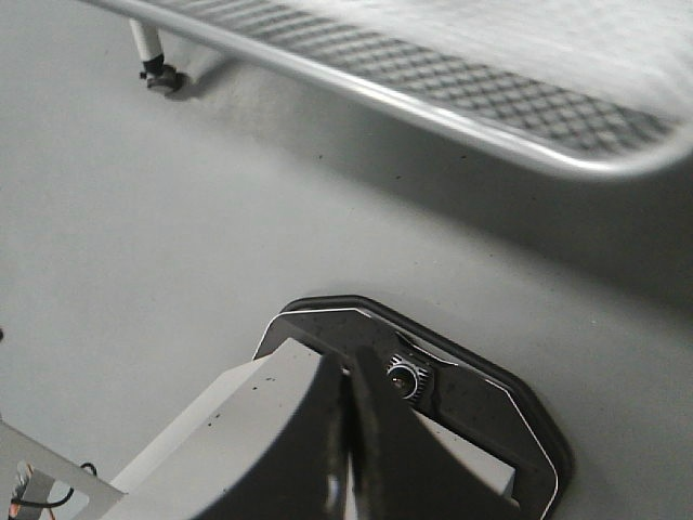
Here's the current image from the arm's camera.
[request] Distance from camera to pixel x=145, y=314: does it exceed 0.85 m? Return a boolean.
[reply] true
[request] How far apart, point to point, are pixel x=154, y=67 and pixel x=86, y=193?
[reply] 0.324 m
[request] Looking at this photo, what's the depth of pixel x=5, y=152?
[reply] 1.265 m
[request] Depth estimate for pixel x=185, y=139, please.
[reply] 1.083 m
